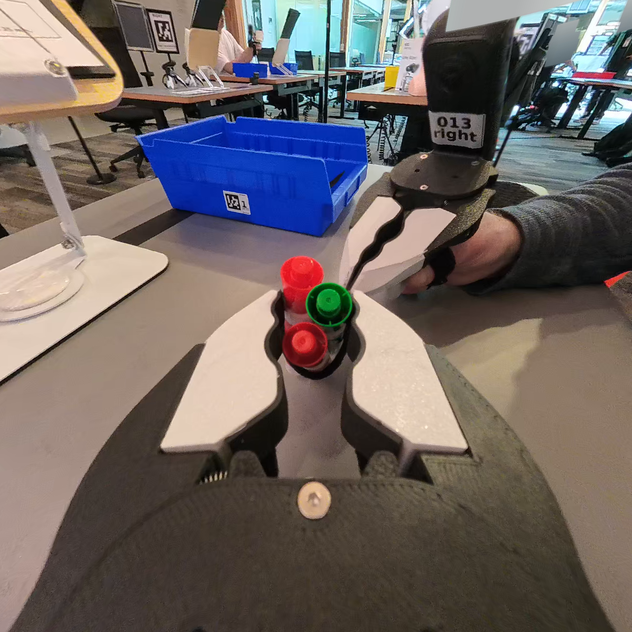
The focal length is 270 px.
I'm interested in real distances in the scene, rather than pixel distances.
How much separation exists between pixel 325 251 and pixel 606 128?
6577 millimetres

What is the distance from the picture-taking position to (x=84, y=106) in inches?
9.07

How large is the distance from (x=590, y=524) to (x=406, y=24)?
8.109 ft

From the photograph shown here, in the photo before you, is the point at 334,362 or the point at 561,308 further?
the point at 561,308

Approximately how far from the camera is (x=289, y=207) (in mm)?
362

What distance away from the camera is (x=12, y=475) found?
0.535ft

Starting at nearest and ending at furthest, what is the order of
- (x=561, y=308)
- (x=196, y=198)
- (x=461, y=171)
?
(x=461, y=171), (x=561, y=308), (x=196, y=198)

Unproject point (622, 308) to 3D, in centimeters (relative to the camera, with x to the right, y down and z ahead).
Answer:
(33.0, -0.8, 28.5)

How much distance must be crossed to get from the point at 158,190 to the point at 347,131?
36.4 cm

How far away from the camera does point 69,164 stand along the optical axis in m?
2.927

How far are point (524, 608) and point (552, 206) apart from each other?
35.1 centimetres

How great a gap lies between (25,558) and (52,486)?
33 millimetres

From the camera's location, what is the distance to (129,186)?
2501 millimetres

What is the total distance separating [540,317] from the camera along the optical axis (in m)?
0.273

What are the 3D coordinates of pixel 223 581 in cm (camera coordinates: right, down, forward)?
(-1.4, 4.0, 4.1)

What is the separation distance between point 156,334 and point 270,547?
0.814 ft

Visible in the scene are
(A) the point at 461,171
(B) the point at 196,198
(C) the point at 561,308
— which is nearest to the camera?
(A) the point at 461,171

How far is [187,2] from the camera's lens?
4.767 meters

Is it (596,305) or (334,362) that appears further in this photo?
(596,305)

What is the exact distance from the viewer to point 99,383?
0.210 meters

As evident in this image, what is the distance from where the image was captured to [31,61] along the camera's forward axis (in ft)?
0.640

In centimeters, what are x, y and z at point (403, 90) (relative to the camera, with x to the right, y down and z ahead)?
(50.6, -130.4, 153.0)
